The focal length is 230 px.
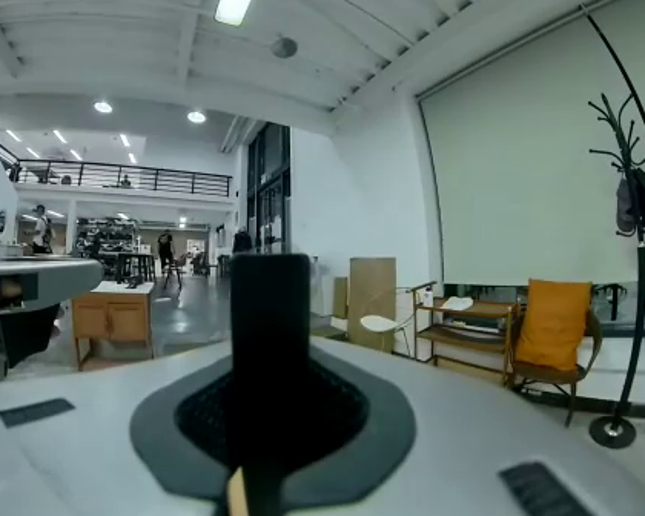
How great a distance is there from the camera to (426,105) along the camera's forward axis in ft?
6.470

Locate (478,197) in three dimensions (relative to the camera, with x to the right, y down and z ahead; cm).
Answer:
(128.4, -44.5, 172.7)

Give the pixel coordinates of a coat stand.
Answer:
(641,297)

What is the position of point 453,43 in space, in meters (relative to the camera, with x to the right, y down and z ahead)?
(1.178, -1.663, 1.339)

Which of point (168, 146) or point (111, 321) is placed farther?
point (168, 146)

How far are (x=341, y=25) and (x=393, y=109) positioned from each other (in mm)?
975

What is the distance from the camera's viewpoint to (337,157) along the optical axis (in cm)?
282.7

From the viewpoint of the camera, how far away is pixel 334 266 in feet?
9.747

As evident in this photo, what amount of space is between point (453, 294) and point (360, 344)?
41.11 inches

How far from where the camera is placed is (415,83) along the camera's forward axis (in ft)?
6.073

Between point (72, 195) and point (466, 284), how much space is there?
8.441m

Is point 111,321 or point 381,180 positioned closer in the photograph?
point 111,321

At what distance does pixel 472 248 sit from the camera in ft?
5.944

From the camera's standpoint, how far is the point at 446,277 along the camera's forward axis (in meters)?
2.011

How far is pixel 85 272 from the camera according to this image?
0.405 ft

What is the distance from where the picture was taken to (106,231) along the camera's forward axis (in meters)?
5.002

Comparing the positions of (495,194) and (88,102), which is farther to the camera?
(88,102)

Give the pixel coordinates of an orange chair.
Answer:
(555,329)

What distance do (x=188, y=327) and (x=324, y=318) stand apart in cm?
154.5
